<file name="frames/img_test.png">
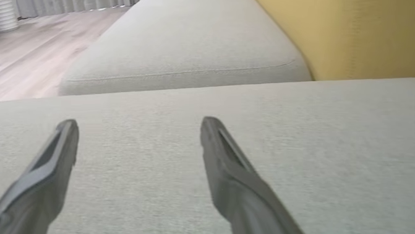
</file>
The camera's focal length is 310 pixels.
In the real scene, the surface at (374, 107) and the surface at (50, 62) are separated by 1939 millimetres, point to point.
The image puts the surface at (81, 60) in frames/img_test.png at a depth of 699 millimetres.
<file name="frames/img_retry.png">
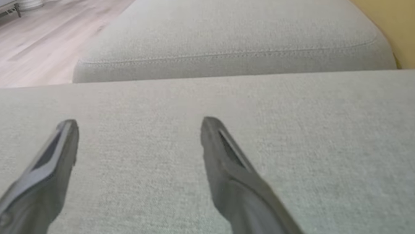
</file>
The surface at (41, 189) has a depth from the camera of 70 millimetres.
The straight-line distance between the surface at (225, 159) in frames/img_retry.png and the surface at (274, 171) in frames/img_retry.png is 124 millimetres.
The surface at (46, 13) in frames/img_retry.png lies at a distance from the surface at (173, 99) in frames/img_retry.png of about 2912 millimetres.
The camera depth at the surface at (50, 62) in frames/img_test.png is 1850 millimetres.
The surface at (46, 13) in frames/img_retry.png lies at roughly 2620 millimetres from the camera.
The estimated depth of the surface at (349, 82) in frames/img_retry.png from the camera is 315 millimetres.
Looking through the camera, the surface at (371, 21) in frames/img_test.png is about 541 millimetres away.
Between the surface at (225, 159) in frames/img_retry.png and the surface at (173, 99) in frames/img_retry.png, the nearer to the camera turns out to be the surface at (225, 159) in frames/img_retry.png.
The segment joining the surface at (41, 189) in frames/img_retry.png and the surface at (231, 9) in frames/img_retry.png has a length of 582 millimetres.
